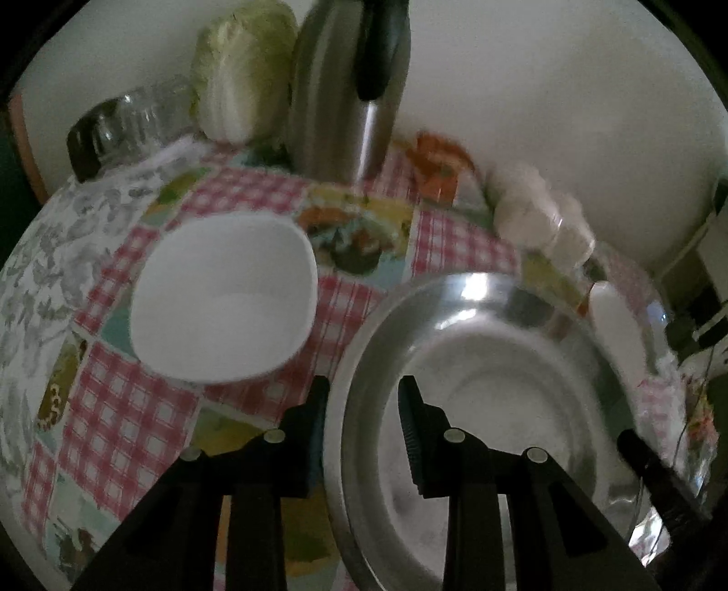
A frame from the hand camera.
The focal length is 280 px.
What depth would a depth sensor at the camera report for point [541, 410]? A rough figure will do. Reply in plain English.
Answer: Point [541, 410] sits 16 cm from the camera.
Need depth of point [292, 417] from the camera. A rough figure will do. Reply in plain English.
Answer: The depth of point [292, 417] is 9 cm.
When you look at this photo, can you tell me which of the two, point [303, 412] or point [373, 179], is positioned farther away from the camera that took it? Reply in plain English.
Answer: As for point [303, 412] and point [373, 179], the farther away is point [373, 179].
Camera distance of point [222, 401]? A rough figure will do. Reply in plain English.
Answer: Measured from the camera, point [222, 401] is 16 cm away.
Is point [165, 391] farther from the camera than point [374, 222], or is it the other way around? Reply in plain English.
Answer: Given point [165, 391] and point [374, 222], the farther one from the lens is point [374, 222].
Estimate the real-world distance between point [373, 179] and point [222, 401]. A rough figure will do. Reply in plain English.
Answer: Between point [373, 179] and point [222, 401], the distance is 29 cm.
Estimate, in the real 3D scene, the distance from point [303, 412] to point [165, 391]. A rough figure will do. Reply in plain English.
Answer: As the crow flies, point [303, 412] to point [165, 391] is 13 cm.
